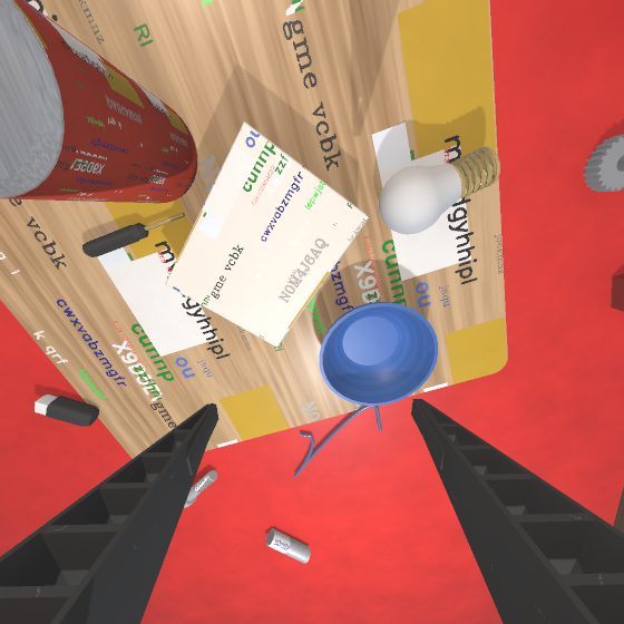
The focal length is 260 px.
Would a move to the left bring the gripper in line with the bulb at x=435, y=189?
no
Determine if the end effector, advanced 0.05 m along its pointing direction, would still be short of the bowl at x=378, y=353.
yes
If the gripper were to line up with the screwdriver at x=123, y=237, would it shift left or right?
left
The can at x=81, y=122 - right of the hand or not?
no
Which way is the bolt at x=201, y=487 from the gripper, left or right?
left
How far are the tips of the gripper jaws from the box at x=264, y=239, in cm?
roughly 12 cm
